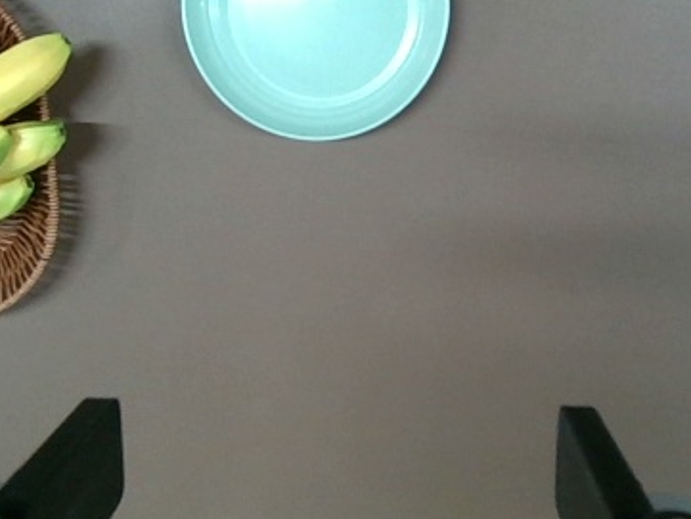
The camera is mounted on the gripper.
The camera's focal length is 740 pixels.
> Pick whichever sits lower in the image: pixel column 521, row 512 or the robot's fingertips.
Pixel column 521, row 512
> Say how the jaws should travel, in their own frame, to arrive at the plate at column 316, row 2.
Left by 4.4 cm, then up by 15.1 cm, then forward by 41.7 cm
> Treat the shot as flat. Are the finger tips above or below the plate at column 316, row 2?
Below
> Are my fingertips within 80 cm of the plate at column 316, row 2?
Yes
